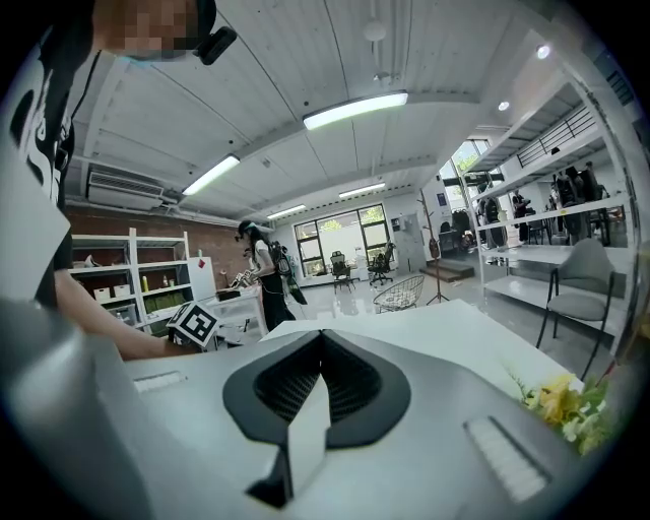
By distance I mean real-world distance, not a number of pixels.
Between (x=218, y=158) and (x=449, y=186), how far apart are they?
6.48 m

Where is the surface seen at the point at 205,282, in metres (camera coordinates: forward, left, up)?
(2.660, 2.328, -0.528)

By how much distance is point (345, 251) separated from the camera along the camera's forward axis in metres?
4.59

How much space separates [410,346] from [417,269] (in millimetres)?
4682

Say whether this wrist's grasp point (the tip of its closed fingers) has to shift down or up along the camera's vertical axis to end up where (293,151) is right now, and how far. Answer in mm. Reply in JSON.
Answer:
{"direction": "up", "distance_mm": 1852}

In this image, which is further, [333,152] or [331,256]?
[331,256]

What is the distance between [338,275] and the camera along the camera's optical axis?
4023mm

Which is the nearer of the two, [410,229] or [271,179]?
[271,179]

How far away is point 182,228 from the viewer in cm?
279.5

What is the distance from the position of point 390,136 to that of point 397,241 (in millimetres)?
2917

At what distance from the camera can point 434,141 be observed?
89.46 inches

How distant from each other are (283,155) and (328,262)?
3.13 m

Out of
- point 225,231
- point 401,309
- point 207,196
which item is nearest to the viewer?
point 401,309

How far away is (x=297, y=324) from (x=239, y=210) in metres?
4.38

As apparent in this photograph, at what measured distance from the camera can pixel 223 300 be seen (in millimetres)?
1517

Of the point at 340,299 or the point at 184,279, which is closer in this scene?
the point at 184,279

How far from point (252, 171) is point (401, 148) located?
9.912 feet

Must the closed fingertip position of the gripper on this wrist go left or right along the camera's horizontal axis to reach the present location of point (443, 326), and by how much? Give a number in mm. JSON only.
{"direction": "right", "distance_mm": 374}

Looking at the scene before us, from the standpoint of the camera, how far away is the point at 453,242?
13.079 ft

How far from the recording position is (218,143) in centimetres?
165.2

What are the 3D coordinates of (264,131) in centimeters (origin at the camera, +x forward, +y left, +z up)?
(171.8, 78.5, 174.4)

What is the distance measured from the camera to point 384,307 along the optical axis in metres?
1.42

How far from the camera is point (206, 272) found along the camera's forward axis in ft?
8.95

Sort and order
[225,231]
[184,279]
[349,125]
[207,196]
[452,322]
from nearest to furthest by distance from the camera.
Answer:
[452,322]
[349,125]
[184,279]
[207,196]
[225,231]

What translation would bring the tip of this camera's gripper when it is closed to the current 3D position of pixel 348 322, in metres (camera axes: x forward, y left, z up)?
(0.483, -0.119, -0.214)

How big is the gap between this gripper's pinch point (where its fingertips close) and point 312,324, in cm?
59.0

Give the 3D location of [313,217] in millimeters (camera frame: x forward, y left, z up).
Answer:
(4750, 245, 1228)
